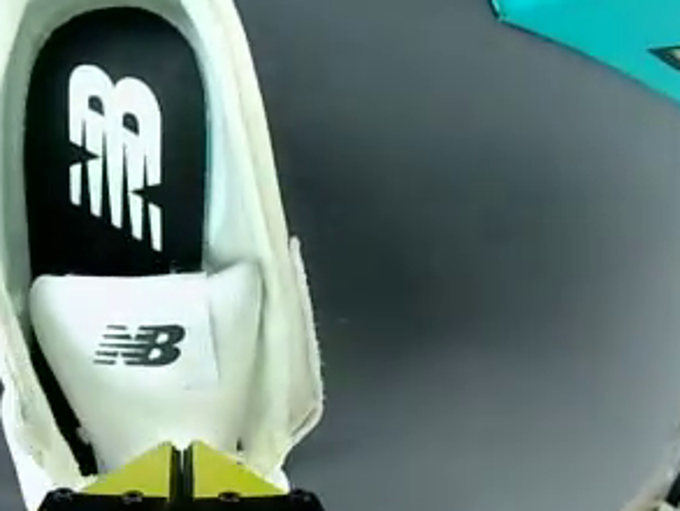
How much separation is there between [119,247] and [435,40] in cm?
18.1

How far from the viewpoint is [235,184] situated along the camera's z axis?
12.0 cm

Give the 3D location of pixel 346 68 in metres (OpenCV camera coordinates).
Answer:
(0.007, -0.082, 0.210)

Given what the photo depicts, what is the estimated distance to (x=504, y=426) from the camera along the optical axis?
0.961 feet

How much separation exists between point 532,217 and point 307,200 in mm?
142

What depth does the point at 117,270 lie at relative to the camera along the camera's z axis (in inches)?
5.64

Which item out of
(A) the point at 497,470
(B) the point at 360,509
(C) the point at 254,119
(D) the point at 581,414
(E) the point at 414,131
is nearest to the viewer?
(C) the point at 254,119

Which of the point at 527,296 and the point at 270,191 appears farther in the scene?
the point at 527,296

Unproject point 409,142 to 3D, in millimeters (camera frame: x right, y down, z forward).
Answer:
(35, -52, 229)

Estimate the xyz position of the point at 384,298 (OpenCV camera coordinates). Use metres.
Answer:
(0.022, 0.020, 0.235)

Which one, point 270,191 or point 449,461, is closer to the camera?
point 270,191

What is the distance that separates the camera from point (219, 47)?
10.5cm

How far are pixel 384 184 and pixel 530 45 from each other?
137 mm

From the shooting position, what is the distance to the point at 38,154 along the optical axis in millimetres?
128

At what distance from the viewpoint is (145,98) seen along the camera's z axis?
13.5cm

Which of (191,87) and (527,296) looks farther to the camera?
(527,296)

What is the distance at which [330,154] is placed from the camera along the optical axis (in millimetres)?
212

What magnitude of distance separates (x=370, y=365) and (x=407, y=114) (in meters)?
0.120

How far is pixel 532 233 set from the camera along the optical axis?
27.4 centimetres

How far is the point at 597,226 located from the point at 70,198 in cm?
31.2

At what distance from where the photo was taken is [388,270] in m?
0.234

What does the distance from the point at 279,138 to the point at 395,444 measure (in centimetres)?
17.0

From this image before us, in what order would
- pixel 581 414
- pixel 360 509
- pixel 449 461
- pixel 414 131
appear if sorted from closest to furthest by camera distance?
pixel 414 131 → pixel 360 509 → pixel 449 461 → pixel 581 414
